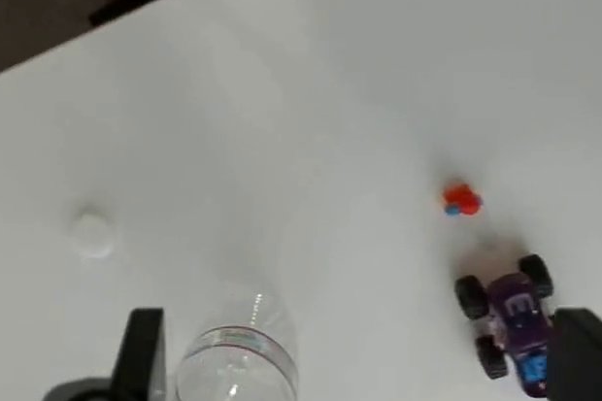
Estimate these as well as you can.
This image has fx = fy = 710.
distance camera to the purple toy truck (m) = 0.410
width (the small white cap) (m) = 0.032
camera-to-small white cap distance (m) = 0.473
